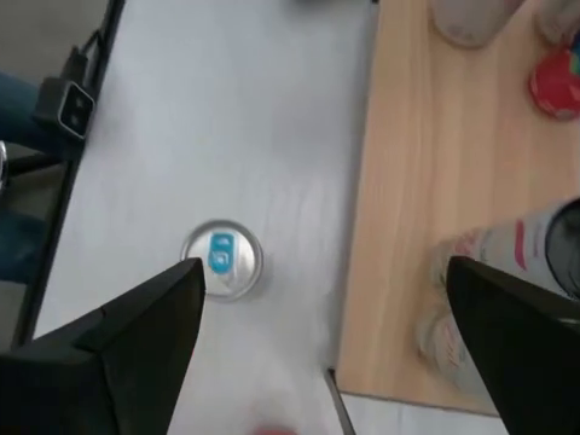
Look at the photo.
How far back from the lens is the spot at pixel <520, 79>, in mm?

362 mm

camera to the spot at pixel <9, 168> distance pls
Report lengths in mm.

1203 mm

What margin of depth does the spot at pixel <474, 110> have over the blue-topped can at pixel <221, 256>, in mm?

113 mm

